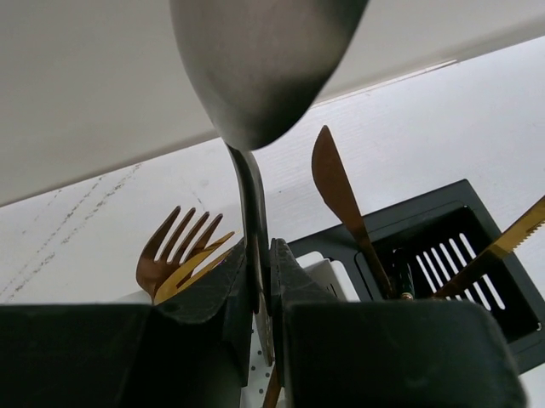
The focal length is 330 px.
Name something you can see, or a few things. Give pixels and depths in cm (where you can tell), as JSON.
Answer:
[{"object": "silver spoon", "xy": [256, 69]}, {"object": "gold knife", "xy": [502, 246], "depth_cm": 18.0}, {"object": "copper knife", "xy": [336, 191], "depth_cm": 15.5}]

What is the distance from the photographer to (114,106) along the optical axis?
10.60 inches

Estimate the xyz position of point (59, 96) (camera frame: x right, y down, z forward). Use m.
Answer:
(-0.157, -0.082, 0.239)

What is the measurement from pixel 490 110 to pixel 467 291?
0.279 meters

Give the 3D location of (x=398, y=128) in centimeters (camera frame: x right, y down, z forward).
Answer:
(13.8, -9.0, 37.3)

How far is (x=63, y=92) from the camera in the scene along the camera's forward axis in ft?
0.778

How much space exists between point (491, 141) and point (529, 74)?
12.3 centimetres

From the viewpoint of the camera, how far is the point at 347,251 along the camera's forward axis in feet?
0.606

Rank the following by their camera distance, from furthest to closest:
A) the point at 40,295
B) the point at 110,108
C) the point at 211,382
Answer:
the point at 40,295, the point at 110,108, the point at 211,382

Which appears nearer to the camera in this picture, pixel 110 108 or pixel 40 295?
pixel 110 108

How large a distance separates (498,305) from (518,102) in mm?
309

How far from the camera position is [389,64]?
14.90 inches

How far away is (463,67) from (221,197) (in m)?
0.339

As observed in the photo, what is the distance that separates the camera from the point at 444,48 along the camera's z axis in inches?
15.72

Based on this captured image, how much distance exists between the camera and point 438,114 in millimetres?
383

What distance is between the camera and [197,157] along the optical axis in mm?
347

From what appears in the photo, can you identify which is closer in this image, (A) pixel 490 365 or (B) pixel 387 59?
(A) pixel 490 365

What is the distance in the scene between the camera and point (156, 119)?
0.303 m
